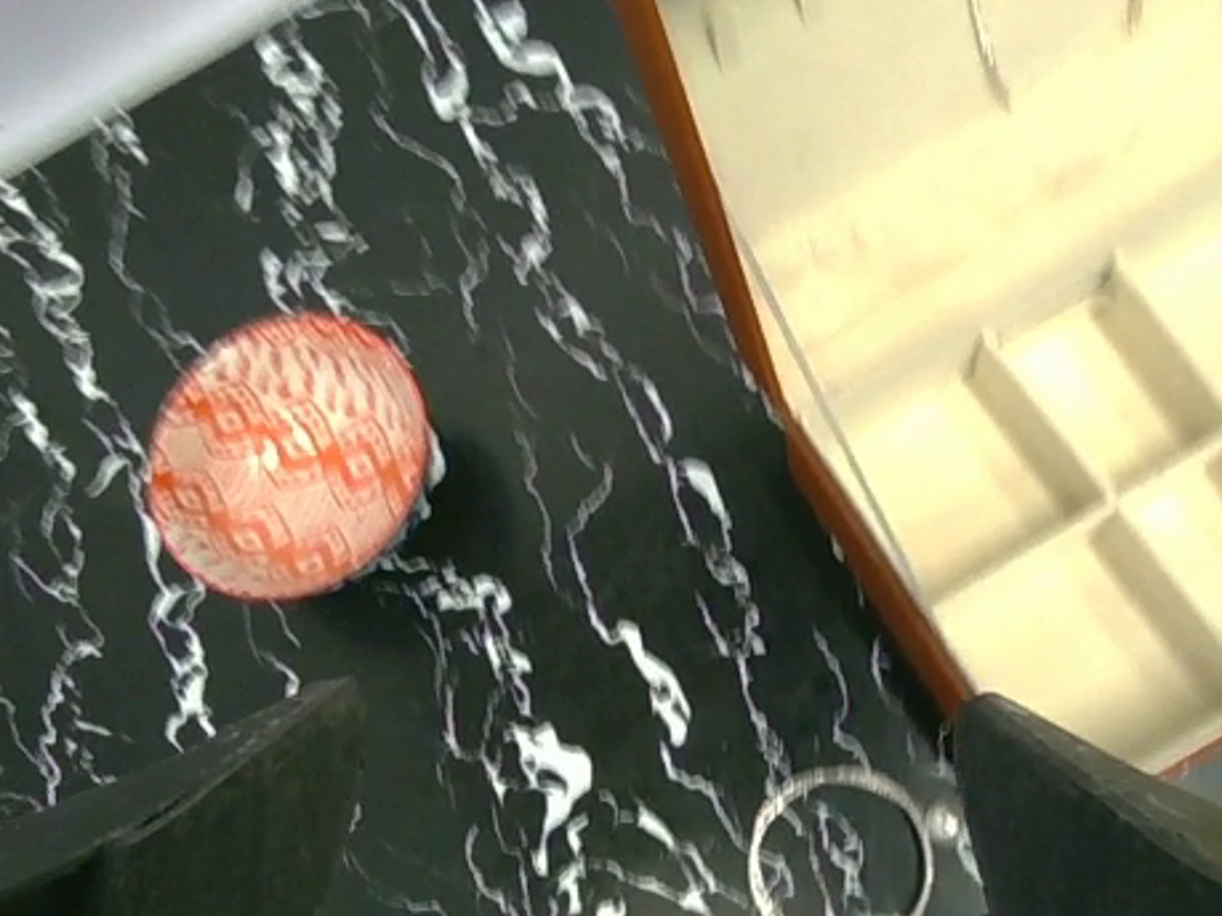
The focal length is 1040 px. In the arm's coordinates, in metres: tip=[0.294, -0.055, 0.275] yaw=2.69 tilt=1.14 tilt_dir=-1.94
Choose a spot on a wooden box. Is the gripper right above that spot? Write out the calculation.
Wooden box: at (1135, 360)
Going straight down, the gripper lands at: (772, 815)
Error right in the image ≈ 0.146 m
Error up in the image ≈ 0.175 m
Image right, in the arm's axes = (cos(yaw), sin(yaw)) = (cos(2.69), sin(2.69)) = (-0.900, 0.436)
Image up, in the arm's axes = (-sin(yaw), cos(yaw)) = (-0.436, -0.900)
Move = error right * image right + error up * image up = 0.146 * (-0.900, 0.436) + 0.175 * (-0.436, -0.900) = (-0.208, -0.094) m
Goal = tip + move = (0.294, -0.055) + (-0.208, -0.094) = (0.086, -0.149) m
Distance to move = sqrt((-0.208)^2 + (-0.094)^2) = 0.228 m
Lined up (within 0.02 m)? 0.228 >= 0.02, so no
